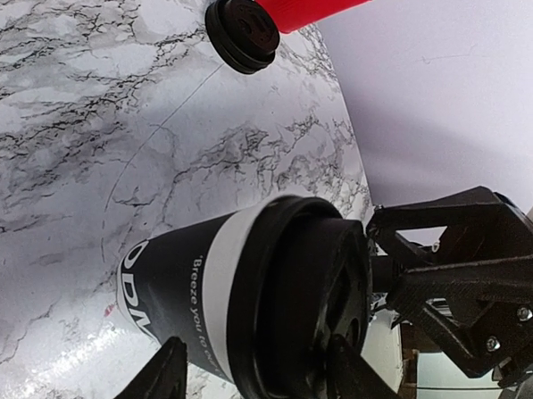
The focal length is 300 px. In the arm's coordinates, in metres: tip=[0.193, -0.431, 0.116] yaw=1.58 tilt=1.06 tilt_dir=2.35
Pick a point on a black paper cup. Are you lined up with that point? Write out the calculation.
Black paper cup: pixel (172, 286)
Going straight down, the gripper lands at: (153, 322)
Error right in the picture ≈ -0.013 m, after correcting for the viewing angle (in raw pixels, the point is right of the landing spot)
Error up in the picture ≈ 0.021 m
Picture right, in the arm's axes = (cos(yaw), sin(yaw)) = (cos(1.58), sin(1.58)) = (-0.009, 1.000)
Picture up, in the arm's axes = (-sin(yaw), cos(yaw)) = (-1.000, -0.009)
Move = error right · picture right + error up · picture up = -0.013 · (-0.009, 1.000) + 0.021 · (-1.000, -0.009) = (-0.021, -0.013) m
Target = tip + move = (0.193, -0.431) + (-0.021, -0.013) = (0.172, -0.444) m
Length of the move = √((-0.021)² + (-0.013)²) = 0.025 m
Lined up (within 0.02 m)? 0.025 ≥ 0.02, so no
